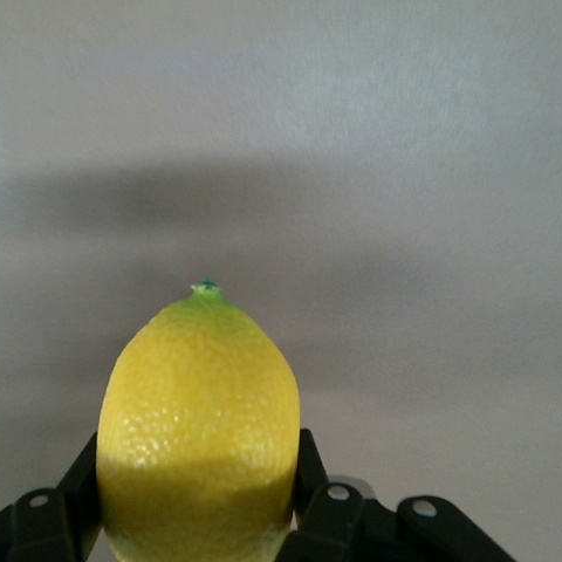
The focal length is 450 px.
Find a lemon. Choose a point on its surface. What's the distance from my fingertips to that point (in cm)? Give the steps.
Where the fingertips would meet: at (202, 447), depth ≈ 16.4 cm
Lemon: at (199, 433), depth ≈ 11.4 cm
Forward = object depth - fingertip depth = 11.4 - 16.4 = -5.0 cm
Right of the fingertips ≈ 0.3 cm
Down from the fingertips ≈ -2.2 cm
Straight-line distance = √(forward² + right² + down²) = √((-5.0)² + 0.3² + (-2.2)²) = 5.5 cm
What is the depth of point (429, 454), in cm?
24.3
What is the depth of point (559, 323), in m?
0.22
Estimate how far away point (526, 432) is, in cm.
23.4
